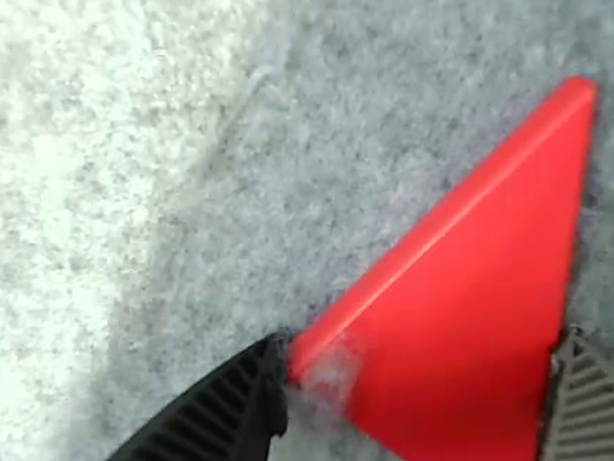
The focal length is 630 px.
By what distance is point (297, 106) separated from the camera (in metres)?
0.104

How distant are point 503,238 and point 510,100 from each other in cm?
2.2

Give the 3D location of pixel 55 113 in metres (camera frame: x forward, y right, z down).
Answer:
(0.106, -0.041, -0.019)

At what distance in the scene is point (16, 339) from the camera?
0.123 meters

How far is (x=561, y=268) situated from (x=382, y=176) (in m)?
0.033

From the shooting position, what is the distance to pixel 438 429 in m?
0.115

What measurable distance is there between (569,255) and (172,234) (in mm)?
68

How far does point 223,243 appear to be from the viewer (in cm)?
11.4

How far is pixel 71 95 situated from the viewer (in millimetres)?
104

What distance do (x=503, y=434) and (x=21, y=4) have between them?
108 mm

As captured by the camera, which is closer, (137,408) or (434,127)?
(434,127)

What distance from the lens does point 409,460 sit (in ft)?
0.388

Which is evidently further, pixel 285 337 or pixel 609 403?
pixel 285 337

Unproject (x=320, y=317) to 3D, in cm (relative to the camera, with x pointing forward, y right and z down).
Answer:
(11.7, 0.2, 1.6)

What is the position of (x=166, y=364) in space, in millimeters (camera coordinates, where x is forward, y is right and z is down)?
(124, -27, 26)

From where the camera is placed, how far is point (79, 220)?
0.113 meters

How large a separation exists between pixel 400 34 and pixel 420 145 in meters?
0.018

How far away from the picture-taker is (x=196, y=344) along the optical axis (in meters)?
0.122

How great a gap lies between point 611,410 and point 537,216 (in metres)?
0.032

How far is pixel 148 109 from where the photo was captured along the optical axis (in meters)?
0.105
